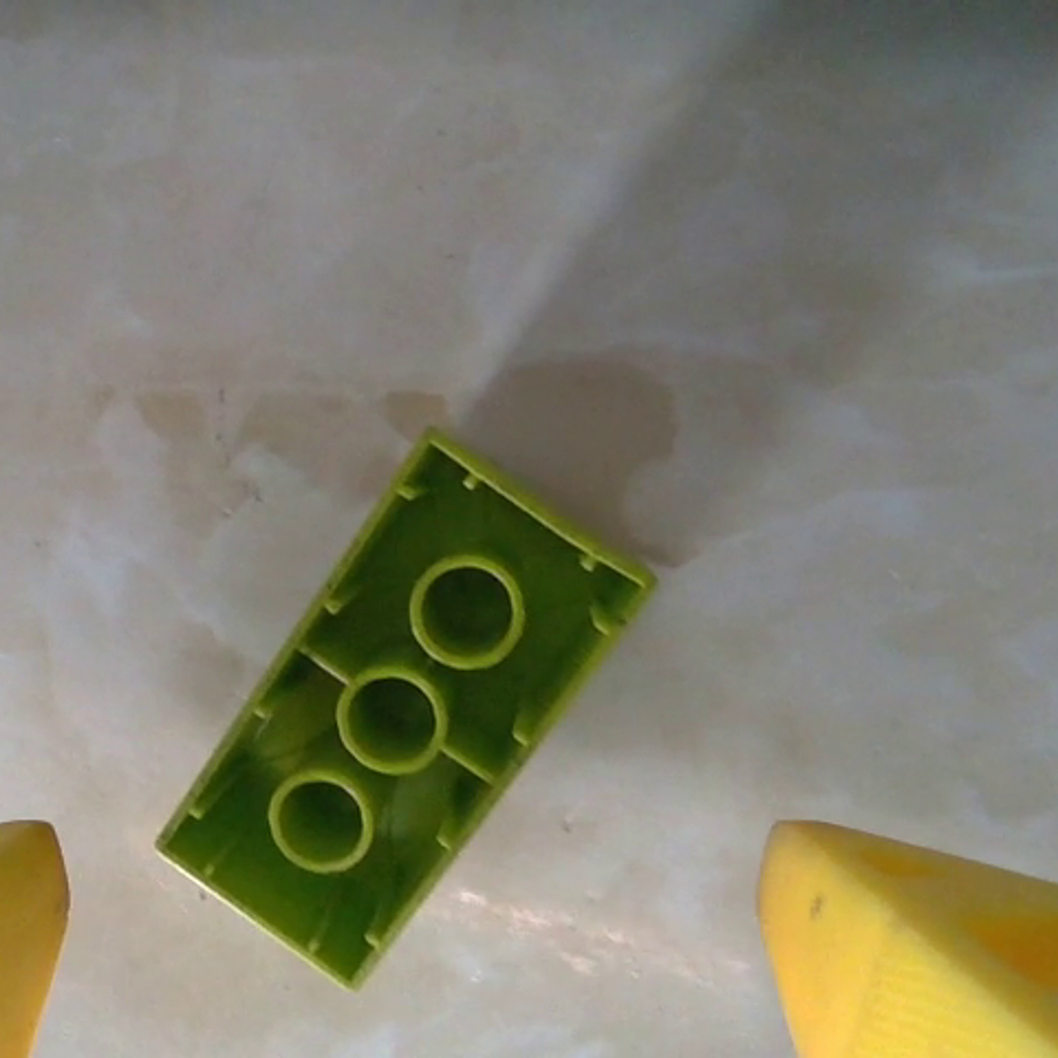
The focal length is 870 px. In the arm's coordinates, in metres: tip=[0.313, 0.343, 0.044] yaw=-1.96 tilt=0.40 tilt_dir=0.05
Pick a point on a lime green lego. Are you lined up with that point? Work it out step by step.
Lime green lego: at (448, 640)
Spot straight below the gripper: (433, 813)
Offset right in the picture ≈ 0.002 m
Offset up in the picture ≈ 0.021 m
Picture right, in the arm's axes = (cos(yaw), sin(yaw)) = (cos(-1.96), sin(-1.96)) = (-0.379, -0.925)
Picture up, in the arm's axes = (-sin(yaw), cos(yaw)) = (0.925, -0.379)
Move = offset right * picture right + offset up * picture up = 0.002 * (-0.379, -0.925) + 0.021 * (0.925, -0.379) = (0.019, -0.010) m
Target = tip + move = (0.313, 0.343) + (0.019, -0.010) = (0.332, 0.333) m
Length of the move = sqrt(0.019^2 + (-0.010)^2) = 0.021 m
Lined up (within 0.02 m)? 0.021 >= 0.02, so no
